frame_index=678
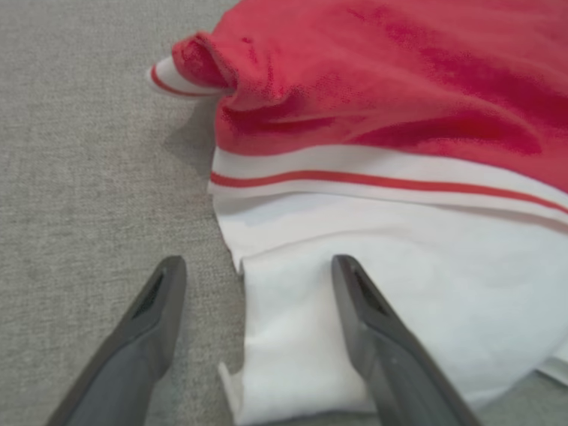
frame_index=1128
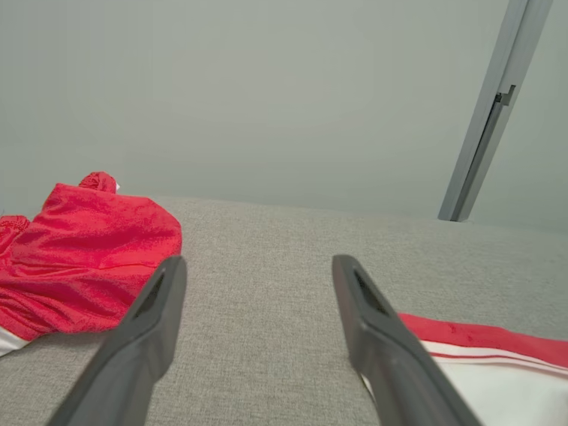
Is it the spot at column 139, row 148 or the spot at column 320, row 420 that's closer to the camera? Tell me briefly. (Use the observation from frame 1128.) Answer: The spot at column 320, row 420 is nearer the lens.
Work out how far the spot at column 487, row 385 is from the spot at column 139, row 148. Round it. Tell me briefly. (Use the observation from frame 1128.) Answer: ~0.67 m
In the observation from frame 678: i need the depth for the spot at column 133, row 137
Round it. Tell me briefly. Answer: Roughly 0.14 m from the viewpoint.
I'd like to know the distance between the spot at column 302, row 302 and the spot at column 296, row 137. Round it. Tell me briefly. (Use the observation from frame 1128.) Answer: Just about 0.46 m.
